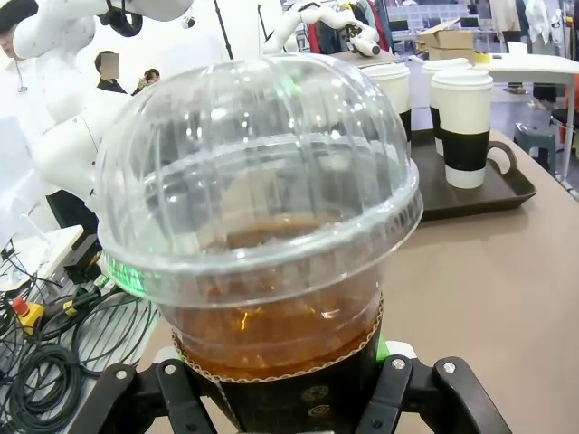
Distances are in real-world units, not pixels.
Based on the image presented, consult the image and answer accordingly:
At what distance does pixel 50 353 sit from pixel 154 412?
639 mm

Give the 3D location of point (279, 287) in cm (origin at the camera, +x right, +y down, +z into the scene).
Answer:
(-0.2, 1.3, 6.9)

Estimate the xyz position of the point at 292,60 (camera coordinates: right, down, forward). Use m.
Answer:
(0.001, -0.044, 0.080)

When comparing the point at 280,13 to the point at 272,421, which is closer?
the point at 272,421

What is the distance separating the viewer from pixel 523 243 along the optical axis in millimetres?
325

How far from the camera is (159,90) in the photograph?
3.14 inches

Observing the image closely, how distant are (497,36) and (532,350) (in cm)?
538.6

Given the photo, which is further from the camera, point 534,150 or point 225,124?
point 534,150

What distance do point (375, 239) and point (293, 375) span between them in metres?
0.043

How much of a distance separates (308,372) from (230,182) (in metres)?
0.053

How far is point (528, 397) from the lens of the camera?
186 millimetres

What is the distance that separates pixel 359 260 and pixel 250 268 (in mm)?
24

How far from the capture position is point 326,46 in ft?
11.238

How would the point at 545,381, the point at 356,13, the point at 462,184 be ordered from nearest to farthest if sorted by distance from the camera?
the point at 545,381 → the point at 462,184 → the point at 356,13

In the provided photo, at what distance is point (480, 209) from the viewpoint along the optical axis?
385 millimetres

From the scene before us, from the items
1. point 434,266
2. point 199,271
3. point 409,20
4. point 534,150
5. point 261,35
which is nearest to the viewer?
point 199,271

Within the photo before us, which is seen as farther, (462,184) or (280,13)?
(280,13)

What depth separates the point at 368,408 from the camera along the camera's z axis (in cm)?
7.8

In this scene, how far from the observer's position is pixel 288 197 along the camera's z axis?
0.074 meters

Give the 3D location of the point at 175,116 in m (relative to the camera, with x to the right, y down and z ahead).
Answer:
(-0.028, -0.027, 0.075)

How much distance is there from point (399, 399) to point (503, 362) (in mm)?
220

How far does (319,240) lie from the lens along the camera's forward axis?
6.9 centimetres

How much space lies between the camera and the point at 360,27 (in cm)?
188.0
